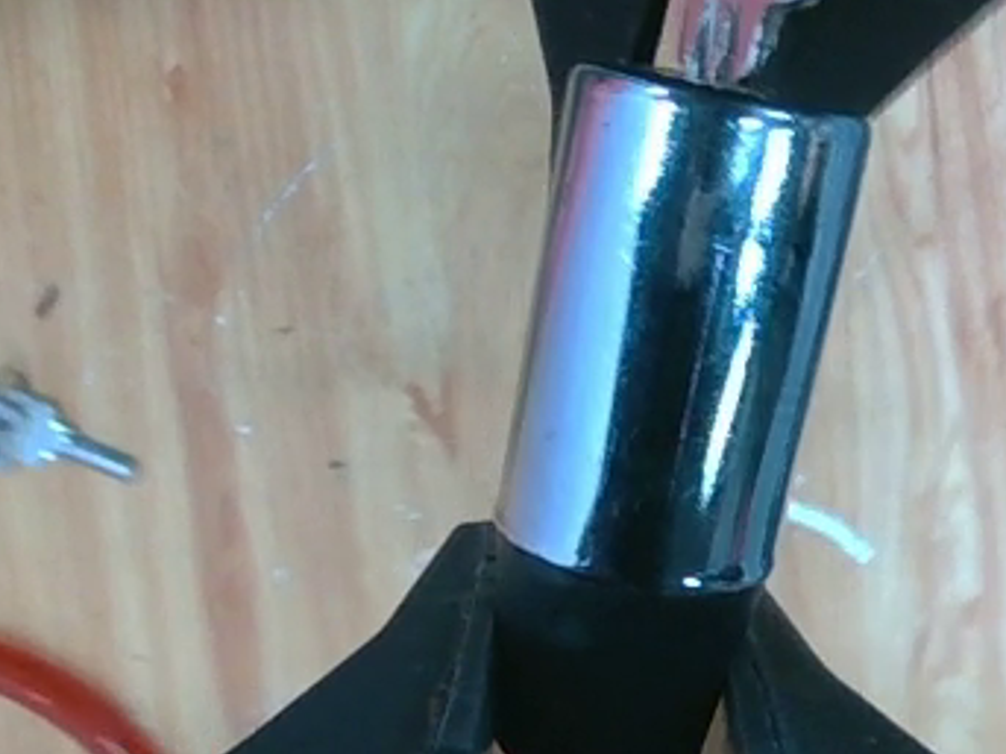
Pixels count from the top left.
Q: What does the silver cylinder measure across? (Unit: cm) A rough figure will do.
A: About 2 centimetres across.
Q: In the real world, how long is the silver cylinder? (Unit: cm) A rough figure will do.
A: Roughly 4 centimetres at its longest.
